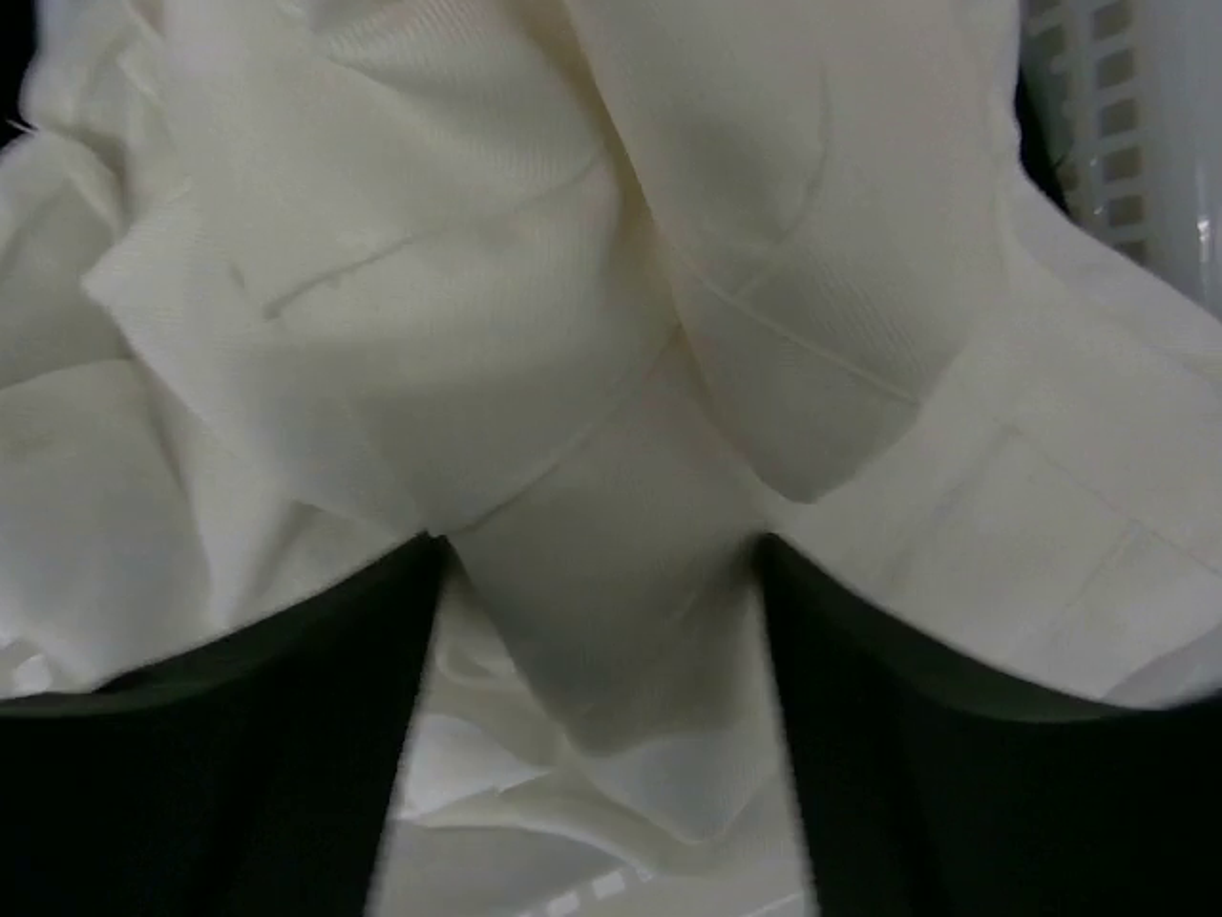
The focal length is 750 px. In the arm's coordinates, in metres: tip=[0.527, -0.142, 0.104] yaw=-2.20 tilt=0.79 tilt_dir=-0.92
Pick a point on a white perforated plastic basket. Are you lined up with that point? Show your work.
White perforated plastic basket: pixel (1121, 71)
Spot straight below the gripper: (598, 549)
Offset right in the image: about 0.112 m
Offset up in the image: about 0.099 m
Image right, in the arm's axes = (cos(yaw), sin(yaw)) = (cos(-2.20), sin(-2.20)) = (-0.589, -0.808)
Image up, in the arm's axes = (-sin(yaw), cos(yaw)) = (0.808, -0.589)
Move = offset right * image right + offset up * image up = 0.112 * (-0.589, -0.808) + 0.099 * (0.808, -0.589) = (0.014, -0.149) m
Target = tip + move = (0.527, -0.142) + (0.014, -0.149) = (0.541, -0.291) m
Distance to move = sqrt(0.014^2 + (-0.149)^2) = 0.150 m
Lined up (within 0.02 m)? 0.150 >= 0.02, so no
